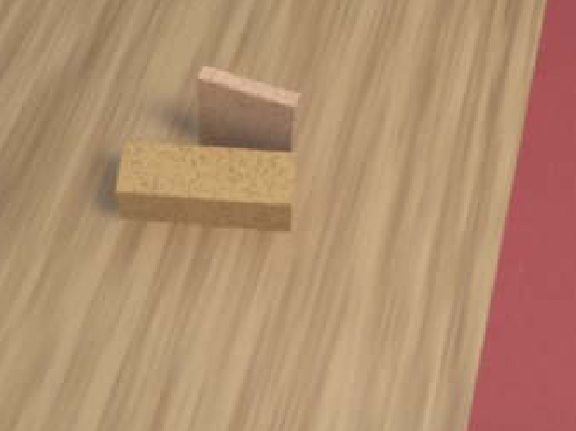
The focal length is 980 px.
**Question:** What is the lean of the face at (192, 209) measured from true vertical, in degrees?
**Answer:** 0

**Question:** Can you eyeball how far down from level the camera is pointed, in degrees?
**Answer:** 63

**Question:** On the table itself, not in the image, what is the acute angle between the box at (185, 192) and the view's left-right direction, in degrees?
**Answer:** 4

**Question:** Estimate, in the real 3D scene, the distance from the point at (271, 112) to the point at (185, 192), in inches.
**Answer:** 1.9

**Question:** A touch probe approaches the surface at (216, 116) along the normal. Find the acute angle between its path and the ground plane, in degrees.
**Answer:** 0

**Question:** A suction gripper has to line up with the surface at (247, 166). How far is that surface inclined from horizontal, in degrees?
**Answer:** 0

